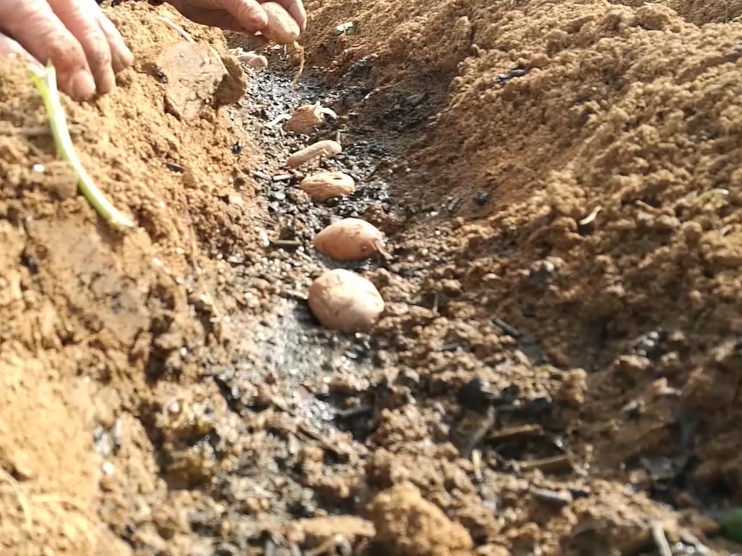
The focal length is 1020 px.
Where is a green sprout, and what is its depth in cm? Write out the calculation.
Position in the image: (70, 151)
Edge pixels: (34, 68), (119, 230)
Apparent size = √((119 - 34)² + (230 - 68)²) = 183 px
True size ≈ 9.2 cm
Distance = focal length × true size / apparent size = 1020 × 9.2 / 183 = 51.3 cm
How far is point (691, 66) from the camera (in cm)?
64.2
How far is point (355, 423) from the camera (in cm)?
52.5
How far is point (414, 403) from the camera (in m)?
0.53
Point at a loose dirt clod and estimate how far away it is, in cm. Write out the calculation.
Position in the image: (416, 526)
Edge pixels: (370, 506), (471, 551)
Apparent size = √((471 - 370)² + (551 - 506)²) = 111 px
True size ≈ 4.9 cm
Distance = focal length × true size / apparent size = 1020 × 4.9 / 111 = 45.0 cm
